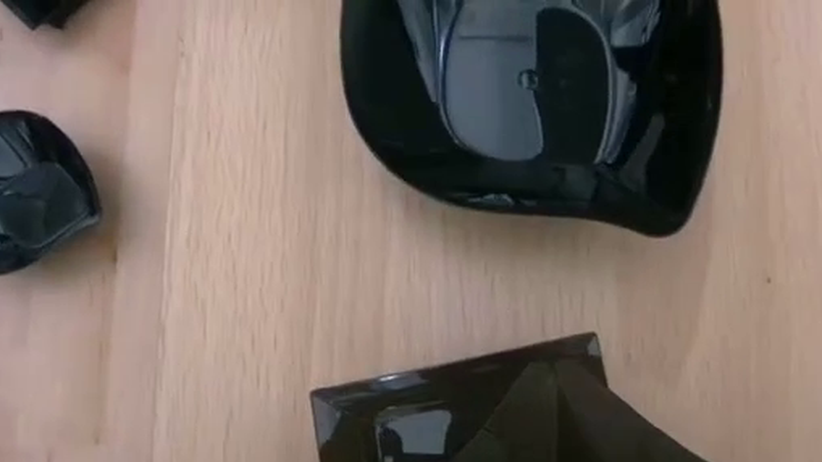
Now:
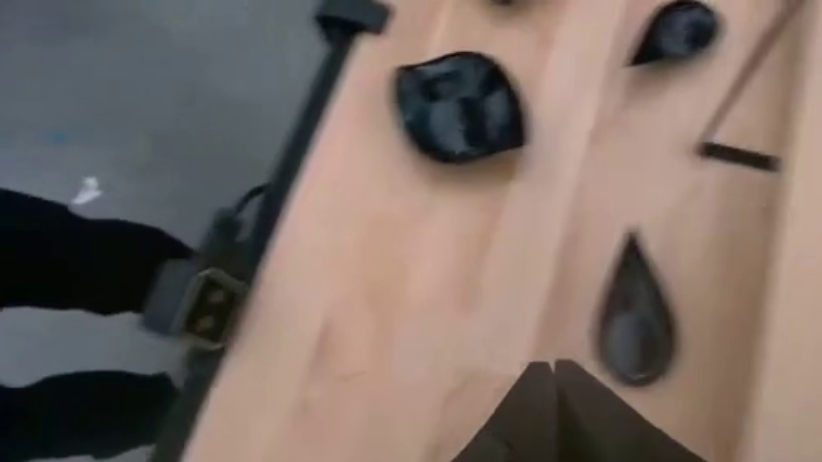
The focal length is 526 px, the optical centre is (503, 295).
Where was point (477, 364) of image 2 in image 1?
out of view
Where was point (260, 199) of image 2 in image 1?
out of view
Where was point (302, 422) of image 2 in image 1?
out of view
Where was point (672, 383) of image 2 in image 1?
hidden
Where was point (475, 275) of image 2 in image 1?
[99, 395]
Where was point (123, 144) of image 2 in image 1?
out of view
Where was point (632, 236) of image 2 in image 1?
hidden
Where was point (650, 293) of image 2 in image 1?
hidden
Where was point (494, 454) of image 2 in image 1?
on the gripper
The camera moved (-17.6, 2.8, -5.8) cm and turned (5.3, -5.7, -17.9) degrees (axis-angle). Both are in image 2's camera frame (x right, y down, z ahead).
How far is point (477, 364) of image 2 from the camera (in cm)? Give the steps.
Same point in image 1: out of view, so can't triangulate
Depth by eye ≈ 33.2 cm
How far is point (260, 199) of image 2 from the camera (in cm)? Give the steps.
Same point in image 1: out of view, so can't triangulate
Depth by eye ≈ 37.1 cm
